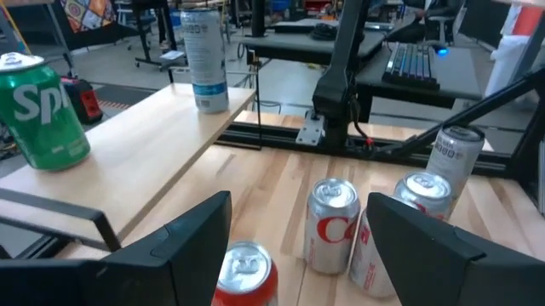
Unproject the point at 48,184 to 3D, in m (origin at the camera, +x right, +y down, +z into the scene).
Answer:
(-0.257, 0.033, 0.309)

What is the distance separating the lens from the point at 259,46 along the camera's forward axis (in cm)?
99.5

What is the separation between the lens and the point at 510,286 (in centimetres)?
4.9

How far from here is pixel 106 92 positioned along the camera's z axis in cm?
326.6

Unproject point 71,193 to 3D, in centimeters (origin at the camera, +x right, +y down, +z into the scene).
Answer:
(-22.2, 4.1, 29.8)

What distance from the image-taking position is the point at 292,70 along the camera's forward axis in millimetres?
3879

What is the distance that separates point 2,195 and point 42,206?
0.164ft

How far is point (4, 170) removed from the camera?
6.638ft

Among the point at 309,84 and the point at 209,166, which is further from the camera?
the point at 309,84

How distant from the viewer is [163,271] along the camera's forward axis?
5.4 cm

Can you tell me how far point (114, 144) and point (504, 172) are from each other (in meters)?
0.694

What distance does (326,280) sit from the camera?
14.33 inches

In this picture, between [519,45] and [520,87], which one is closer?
[520,87]

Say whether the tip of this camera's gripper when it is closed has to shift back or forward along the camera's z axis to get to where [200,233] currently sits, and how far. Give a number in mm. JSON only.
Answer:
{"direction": "back", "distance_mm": 37}

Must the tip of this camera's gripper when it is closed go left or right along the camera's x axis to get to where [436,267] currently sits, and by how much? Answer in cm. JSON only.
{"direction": "right", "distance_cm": 3.0}

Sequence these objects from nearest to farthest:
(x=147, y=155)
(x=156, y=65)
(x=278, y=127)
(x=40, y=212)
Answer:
(x=40, y=212) → (x=147, y=155) → (x=278, y=127) → (x=156, y=65)

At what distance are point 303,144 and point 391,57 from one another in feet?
1.840

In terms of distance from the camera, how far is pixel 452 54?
108.0 cm

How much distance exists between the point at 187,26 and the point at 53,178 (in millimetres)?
261

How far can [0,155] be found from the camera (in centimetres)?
216.4

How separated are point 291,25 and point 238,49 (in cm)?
385.0

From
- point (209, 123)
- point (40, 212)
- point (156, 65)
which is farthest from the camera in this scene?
point (156, 65)

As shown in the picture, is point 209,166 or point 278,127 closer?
point 209,166

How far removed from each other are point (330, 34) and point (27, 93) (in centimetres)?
89.7

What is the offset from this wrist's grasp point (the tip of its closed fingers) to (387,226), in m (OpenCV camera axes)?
(0.027, 0.004, -0.019)

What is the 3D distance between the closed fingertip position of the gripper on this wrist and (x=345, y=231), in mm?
238

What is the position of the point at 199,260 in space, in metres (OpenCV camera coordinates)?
(-0.020, 0.028, 0.073)
